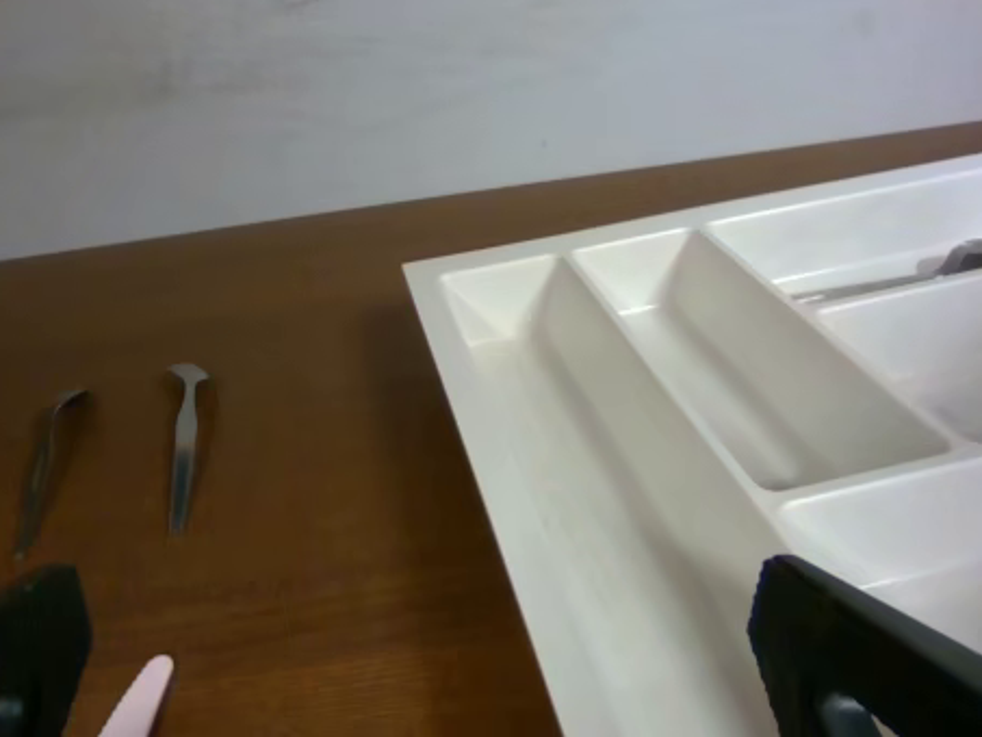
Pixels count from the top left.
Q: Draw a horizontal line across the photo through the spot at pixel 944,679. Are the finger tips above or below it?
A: Above
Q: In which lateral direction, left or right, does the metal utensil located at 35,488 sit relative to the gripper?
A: Left
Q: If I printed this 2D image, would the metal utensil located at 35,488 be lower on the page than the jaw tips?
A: No
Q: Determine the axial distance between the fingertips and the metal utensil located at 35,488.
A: 21.9 cm
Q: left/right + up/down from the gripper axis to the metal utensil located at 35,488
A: 20.0 cm left, then 15.0 cm down
